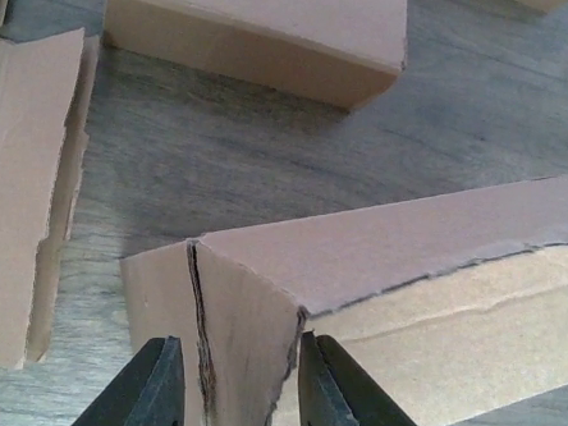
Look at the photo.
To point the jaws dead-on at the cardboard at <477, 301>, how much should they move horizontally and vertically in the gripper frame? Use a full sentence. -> To center the cardboard at <477, 301> on the tool axis, the gripper moves 69 millimeters to the right and 21 millimeters down.
